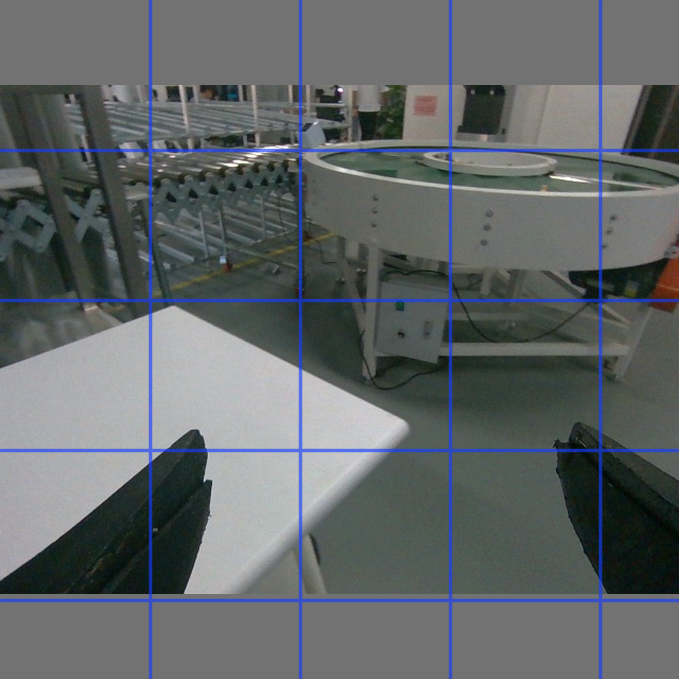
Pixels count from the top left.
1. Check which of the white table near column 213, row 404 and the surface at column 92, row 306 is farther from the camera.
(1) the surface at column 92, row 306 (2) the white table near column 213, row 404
1
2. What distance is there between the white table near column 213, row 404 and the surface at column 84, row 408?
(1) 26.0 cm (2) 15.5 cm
2
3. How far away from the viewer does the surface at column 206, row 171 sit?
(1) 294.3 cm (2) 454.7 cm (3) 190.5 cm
3
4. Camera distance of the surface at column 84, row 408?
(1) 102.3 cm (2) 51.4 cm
2
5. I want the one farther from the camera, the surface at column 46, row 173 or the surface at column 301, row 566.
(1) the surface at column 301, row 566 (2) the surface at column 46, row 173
2
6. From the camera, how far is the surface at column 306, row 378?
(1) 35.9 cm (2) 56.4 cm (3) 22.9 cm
2
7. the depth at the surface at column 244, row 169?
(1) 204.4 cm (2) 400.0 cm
1
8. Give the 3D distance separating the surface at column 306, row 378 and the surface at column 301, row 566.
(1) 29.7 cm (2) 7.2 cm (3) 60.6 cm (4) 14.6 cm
1
